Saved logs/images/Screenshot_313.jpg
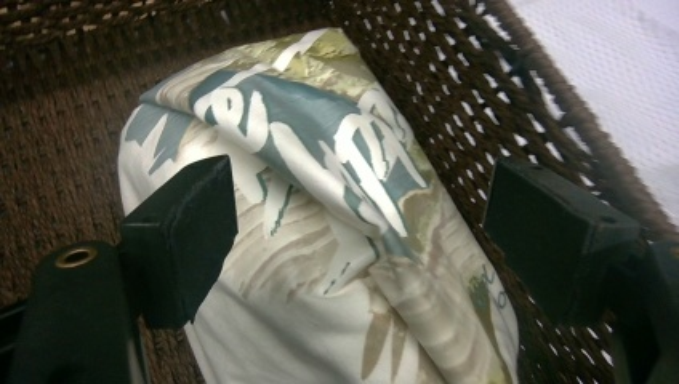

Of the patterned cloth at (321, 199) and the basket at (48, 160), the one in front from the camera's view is the patterned cloth.
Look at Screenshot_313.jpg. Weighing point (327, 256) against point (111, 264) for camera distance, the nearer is point (111, 264).
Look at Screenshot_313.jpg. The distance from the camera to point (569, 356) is 0.15 metres.
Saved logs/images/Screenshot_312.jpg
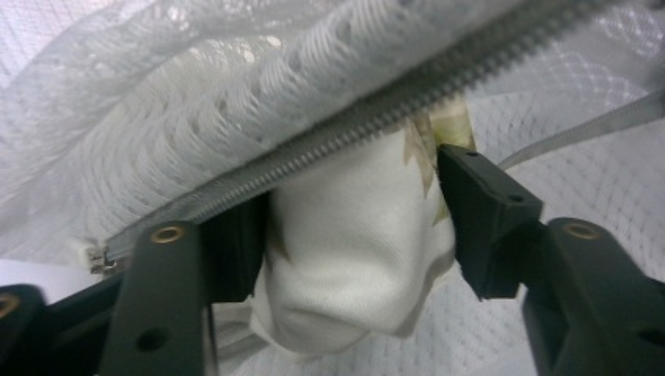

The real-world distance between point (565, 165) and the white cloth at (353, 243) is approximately 0.14 metres.
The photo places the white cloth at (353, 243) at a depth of 0.07 metres.
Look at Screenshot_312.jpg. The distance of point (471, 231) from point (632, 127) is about 0.14 metres.
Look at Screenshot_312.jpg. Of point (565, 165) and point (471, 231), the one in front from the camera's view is point (471, 231).
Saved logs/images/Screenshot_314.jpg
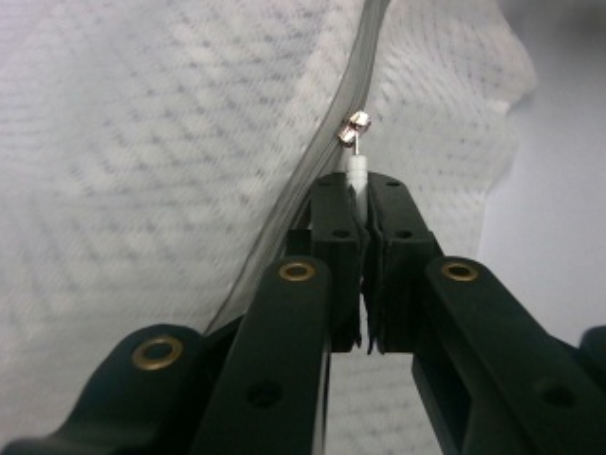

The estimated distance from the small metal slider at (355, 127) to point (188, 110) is 0.06 metres.
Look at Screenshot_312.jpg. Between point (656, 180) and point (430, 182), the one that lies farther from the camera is point (656, 180).
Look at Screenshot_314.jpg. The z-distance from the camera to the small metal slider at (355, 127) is 0.12 metres.
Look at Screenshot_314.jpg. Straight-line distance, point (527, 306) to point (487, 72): 0.11 metres.
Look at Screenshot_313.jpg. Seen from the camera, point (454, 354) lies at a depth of 0.11 metres.
